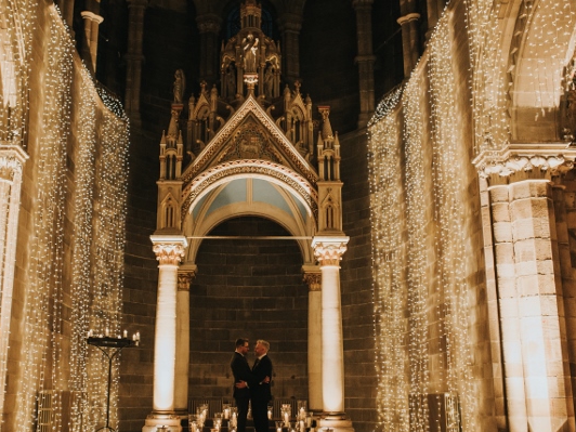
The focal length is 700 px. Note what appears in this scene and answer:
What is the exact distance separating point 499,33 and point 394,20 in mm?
8936

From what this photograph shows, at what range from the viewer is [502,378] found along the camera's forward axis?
10669mm

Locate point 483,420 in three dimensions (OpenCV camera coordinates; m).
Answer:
(3.09, 3.25, 11.33)

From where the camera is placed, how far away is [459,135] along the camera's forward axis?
12715mm

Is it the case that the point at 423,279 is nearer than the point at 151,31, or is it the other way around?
the point at 423,279

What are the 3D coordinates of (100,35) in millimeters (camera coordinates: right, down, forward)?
(-5207, -5015, 19307)

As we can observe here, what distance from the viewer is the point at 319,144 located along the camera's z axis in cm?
1609

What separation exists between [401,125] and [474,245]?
6.02 meters

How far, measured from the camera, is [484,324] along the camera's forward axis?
11.3 m

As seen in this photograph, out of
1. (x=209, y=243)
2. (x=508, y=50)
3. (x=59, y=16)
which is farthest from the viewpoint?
(x=209, y=243)

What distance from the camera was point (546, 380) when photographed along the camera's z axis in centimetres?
1044

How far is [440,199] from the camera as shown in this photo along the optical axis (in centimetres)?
1388

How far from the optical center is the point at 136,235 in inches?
730

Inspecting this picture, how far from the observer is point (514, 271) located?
10969mm

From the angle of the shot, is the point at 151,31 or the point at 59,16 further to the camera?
the point at 151,31

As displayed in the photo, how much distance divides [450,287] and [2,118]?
8356 mm

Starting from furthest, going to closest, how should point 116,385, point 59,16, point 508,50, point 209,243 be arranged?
point 209,243 > point 116,385 > point 59,16 > point 508,50

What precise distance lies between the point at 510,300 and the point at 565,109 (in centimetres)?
318

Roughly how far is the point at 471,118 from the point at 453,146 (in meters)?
1.17

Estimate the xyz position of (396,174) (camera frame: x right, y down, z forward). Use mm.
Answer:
(2647, -1003, 17332)

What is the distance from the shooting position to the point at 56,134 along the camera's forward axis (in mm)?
13697

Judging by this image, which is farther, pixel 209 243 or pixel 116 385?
pixel 209 243

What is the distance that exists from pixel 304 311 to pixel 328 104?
598 centimetres
